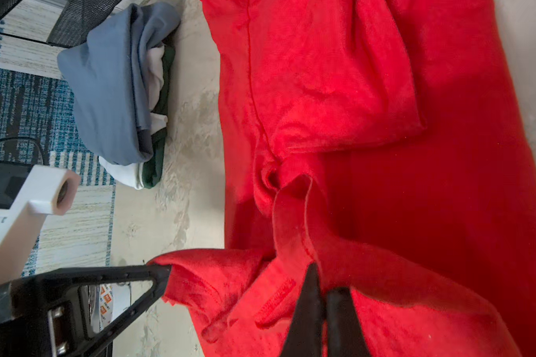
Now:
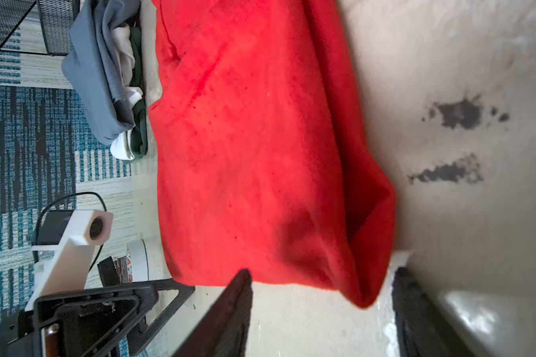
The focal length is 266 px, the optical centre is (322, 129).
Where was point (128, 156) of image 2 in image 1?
[137, 186]
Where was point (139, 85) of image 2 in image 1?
[164, 110]
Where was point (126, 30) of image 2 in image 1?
[161, 50]
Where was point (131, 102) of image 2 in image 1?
[153, 129]
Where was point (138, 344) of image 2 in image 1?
out of view
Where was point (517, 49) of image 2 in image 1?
out of view
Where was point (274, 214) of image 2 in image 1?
out of view
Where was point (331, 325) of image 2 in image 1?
out of view
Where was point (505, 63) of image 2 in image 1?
out of view
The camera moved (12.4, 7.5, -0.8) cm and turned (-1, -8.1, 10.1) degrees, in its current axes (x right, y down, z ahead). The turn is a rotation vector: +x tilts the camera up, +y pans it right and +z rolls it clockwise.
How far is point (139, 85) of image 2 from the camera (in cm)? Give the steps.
In image 1: (164, 110)
Lens distortion: small
With the camera's turn undone = (164, 110) rotated by (1, 8.1, -10.1) degrees = (210, 130)
Parallax in x = 210 - 139 = 71 px
Pixels from centre = 210 - 322 = -112 px
Depth = (focal length · move right - pixels from centre · move ahead) / parallax = (266 · 12.4 - (-112) · (-0.8)) / 71 = (3298.4 - 89.6) / 71 = 3208.8 / 71 = 45.2 cm
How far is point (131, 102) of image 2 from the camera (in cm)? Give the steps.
In image 1: (153, 129)
Lens distortion: small
With the camera's turn undone = (153, 129) rotated by (1, 8.1, -10.1) degrees = (204, 149)
Parallax in x = 204 - 131 = 73 px
Pixels from centre = 204 - 322 = -118 px
Depth = (focal length · move right - pixels from centre · move ahead) / parallax = (266 · 12.4 - (-118) · (-0.8)) / 73 = (3298.4 - 94.4) / 73 = 3204 / 73 = 43.9 cm
